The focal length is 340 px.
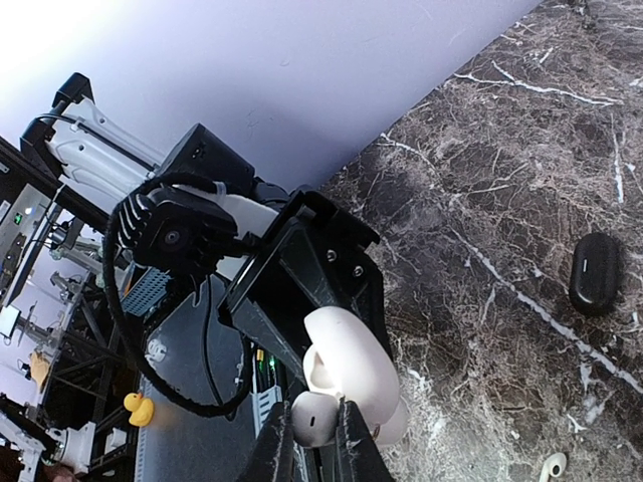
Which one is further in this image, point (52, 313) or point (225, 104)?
point (52, 313)

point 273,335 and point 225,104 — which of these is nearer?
point 273,335

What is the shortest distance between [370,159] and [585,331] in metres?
0.398

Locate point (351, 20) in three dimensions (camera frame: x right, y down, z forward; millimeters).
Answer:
(62, -350, 465)

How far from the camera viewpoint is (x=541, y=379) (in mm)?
200

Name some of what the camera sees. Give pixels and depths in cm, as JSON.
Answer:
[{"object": "black oval case", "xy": [595, 272], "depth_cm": 18.8}, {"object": "white earbud", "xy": [318, 420], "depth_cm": 8.1}]

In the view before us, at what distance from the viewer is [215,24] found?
439mm

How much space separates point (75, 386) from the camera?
2.377 meters

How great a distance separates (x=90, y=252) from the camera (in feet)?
3.514

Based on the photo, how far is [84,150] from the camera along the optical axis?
260 mm

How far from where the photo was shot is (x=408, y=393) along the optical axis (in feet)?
0.898

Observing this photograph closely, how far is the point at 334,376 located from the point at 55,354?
10.572 ft

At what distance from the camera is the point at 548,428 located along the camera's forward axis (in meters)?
0.176

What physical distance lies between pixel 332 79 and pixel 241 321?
1.520ft

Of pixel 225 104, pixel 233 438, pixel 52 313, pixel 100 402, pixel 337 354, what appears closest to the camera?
pixel 337 354

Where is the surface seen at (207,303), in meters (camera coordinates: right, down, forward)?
(-0.203, 0.120, 0.642)

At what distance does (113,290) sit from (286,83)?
0.460m

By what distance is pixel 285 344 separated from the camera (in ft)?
0.522
